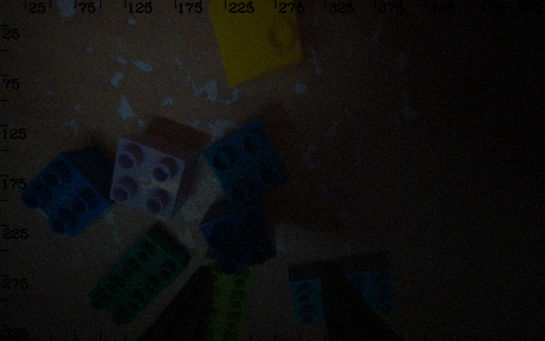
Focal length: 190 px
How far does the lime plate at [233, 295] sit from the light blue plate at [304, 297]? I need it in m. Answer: approx 0.045 m
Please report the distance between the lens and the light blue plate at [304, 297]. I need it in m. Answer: Roughly 0.120 m.
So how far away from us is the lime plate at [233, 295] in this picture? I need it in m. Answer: Roughly 0.121 m from the viewpoint.
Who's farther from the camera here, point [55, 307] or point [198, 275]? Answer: The more distant is point [55, 307].
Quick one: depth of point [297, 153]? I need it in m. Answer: Its depth is about 0.108 m.
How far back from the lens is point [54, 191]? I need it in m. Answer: It's 0.097 m away.
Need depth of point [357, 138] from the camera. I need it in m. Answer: Maybe 0.105 m.
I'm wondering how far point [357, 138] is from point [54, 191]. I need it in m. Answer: I'd say 0.160 m.
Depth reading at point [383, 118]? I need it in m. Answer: Looks like 0.103 m.
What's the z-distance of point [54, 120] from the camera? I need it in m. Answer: Roughly 0.106 m.
